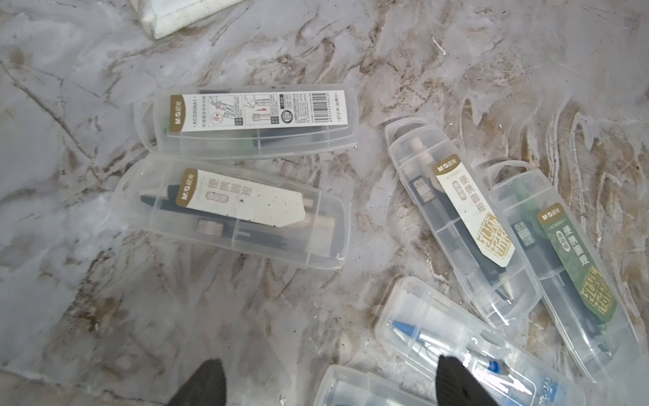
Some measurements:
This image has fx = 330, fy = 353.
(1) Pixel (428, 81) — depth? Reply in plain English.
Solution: Estimated at 24.8 centimetres.
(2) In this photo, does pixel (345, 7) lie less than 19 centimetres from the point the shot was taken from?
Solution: No
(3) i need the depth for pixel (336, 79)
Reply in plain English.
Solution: 24.1 centimetres, roughly.
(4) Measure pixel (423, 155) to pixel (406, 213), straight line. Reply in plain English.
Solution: That's roughly 3.9 centimetres.
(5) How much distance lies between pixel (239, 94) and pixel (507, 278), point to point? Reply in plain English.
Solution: 20.2 centimetres or so.
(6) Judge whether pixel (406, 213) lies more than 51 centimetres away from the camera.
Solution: No
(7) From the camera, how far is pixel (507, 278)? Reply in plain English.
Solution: The camera is 20.5 centimetres from pixel (507, 278).
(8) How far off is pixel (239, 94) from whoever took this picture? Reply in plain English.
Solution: Estimated at 21.0 centimetres.
